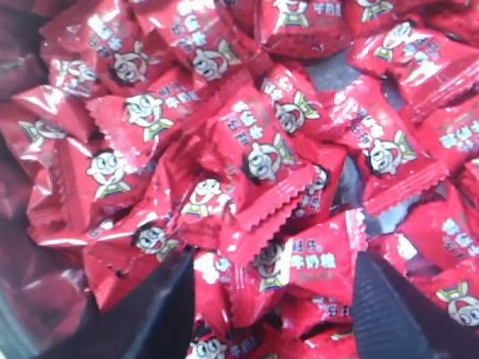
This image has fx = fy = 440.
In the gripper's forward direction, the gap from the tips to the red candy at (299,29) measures 4 cm.
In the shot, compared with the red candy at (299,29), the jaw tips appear lower.
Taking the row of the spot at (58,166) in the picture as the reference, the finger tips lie below it.
